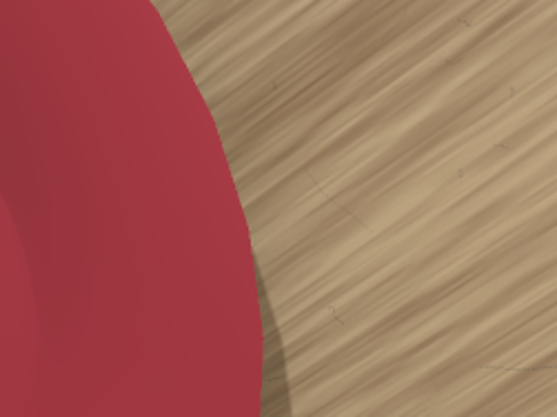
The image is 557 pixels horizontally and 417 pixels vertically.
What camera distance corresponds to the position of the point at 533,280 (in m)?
0.124

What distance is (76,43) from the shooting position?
0.363ft

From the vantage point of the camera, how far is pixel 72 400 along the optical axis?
0.126 meters

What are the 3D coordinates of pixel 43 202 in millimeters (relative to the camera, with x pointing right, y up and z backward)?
(-34, 1, -122)

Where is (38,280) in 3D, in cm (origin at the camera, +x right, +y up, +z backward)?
(-3.6, -1.1, -12.7)

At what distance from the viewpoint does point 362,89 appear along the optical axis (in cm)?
12.2

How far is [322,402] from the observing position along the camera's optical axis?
0.428ft

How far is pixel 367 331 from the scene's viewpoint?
12.8 centimetres

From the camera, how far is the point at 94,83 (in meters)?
0.112

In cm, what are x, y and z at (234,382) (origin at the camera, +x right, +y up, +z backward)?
(-0.6, -2.4, -11.3)

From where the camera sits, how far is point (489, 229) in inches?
4.86

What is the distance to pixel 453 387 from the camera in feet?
0.419
